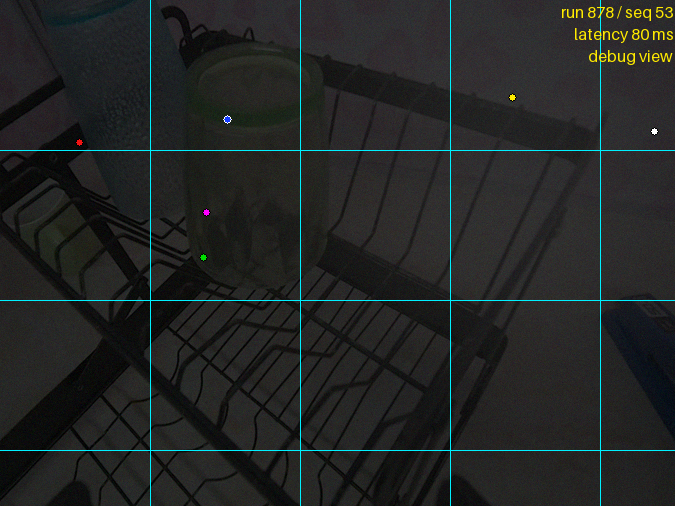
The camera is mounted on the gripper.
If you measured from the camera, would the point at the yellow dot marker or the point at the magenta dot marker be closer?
Looks like the point at the magenta dot marker.
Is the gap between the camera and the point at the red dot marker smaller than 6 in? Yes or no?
no
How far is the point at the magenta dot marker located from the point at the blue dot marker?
About 1.8 in.
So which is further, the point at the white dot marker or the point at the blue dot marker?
The point at the white dot marker is farther.
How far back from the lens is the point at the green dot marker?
Approximately 8.3 in.
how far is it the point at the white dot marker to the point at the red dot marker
Just about 21.0 in.
